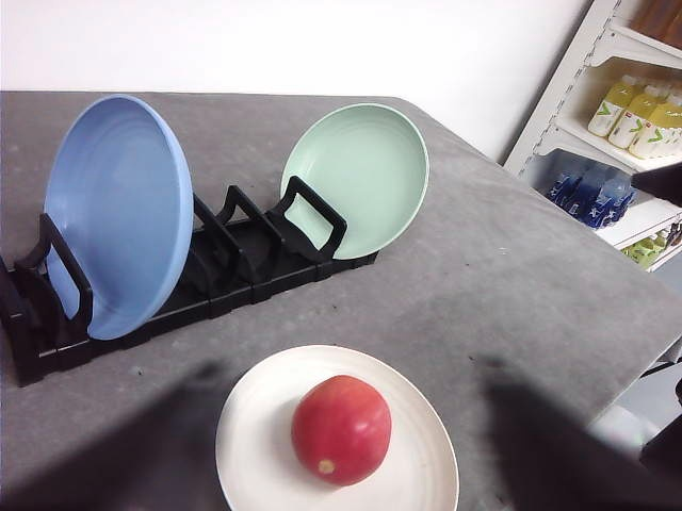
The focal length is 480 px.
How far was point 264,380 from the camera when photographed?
427mm

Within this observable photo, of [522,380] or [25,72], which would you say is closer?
[522,380]

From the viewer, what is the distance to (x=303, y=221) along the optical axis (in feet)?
2.029

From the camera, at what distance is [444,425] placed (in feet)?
1.563

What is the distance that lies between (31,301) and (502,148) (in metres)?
1.630

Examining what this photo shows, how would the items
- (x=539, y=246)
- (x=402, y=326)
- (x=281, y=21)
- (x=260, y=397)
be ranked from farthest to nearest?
(x=281, y=21)
(x=539, y=246)
(x=402, y=326)
(x=260, y=397)

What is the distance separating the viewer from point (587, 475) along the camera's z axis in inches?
3.26

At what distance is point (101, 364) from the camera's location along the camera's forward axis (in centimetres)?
41.1

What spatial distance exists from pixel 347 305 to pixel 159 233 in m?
0.241

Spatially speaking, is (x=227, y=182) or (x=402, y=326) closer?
(x=402, y=326)

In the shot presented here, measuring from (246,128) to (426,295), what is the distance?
1.436 ft

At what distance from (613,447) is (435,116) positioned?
139.2cm

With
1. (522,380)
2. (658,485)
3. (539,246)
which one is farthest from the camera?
(539,246)

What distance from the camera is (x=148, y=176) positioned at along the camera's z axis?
41.2 centimetres

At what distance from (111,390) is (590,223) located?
179.9 cm

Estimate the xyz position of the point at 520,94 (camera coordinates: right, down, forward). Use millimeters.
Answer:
(545, -528, 1597)

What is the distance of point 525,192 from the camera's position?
1.002 m

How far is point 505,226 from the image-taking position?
0.852m

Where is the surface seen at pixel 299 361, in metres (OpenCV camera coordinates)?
(-0.051, 0.100, 0.454)

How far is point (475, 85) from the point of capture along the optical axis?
4.653 ft

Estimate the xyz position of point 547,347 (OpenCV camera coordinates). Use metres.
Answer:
(0.247, 0.120, 0.624)

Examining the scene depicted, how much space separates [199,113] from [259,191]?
0.747ft

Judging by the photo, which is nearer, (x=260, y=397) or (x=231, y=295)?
(x=260, y=397)
